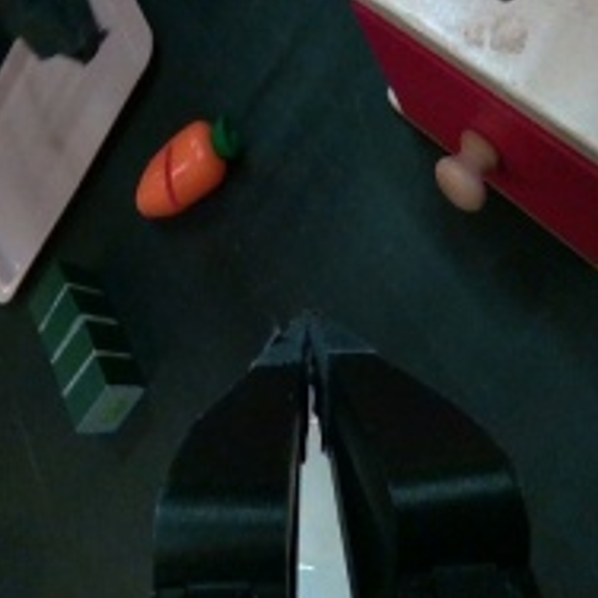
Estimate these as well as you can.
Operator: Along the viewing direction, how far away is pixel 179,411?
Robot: about 33.9 cm
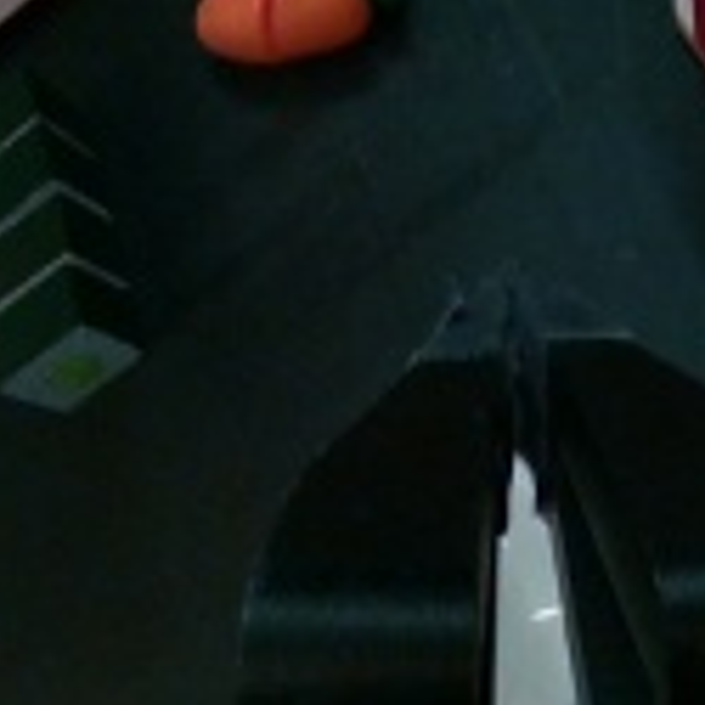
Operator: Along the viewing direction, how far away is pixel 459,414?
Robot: about 9.9 cm
